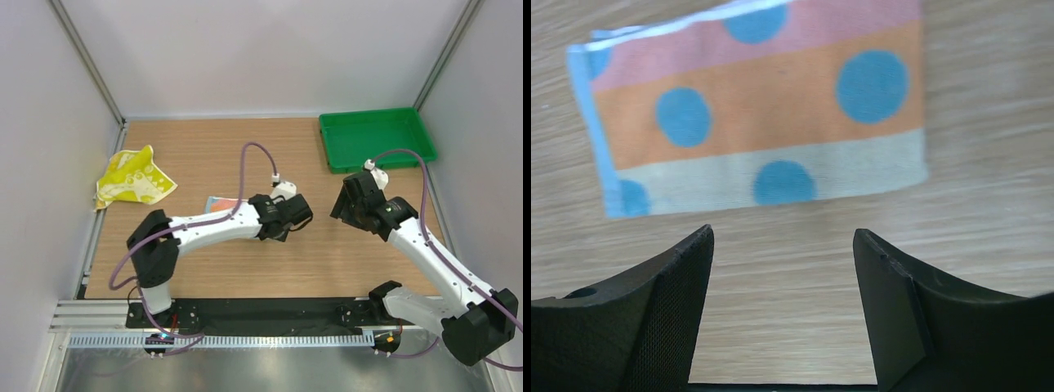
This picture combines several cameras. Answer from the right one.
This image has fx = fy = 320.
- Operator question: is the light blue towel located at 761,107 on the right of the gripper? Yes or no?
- no
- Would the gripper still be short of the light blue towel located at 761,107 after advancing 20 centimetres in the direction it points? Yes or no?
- no
